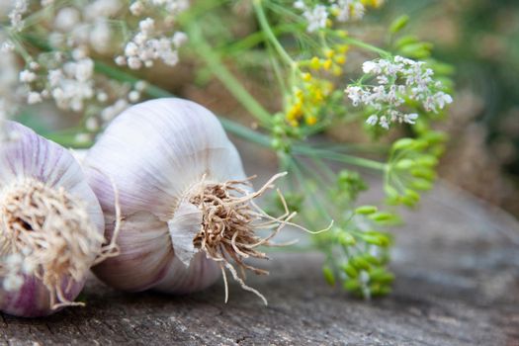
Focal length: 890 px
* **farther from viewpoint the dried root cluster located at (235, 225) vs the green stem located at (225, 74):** The green stem.
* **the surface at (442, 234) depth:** 407 mm.
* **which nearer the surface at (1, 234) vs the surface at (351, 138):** The surface at (1, 234).
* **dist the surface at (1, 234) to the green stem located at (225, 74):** 155 mm.
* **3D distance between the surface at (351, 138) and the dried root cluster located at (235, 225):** 246 mm.
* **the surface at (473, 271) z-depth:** 363 mm.
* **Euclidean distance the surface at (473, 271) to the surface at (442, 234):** 45 mm.
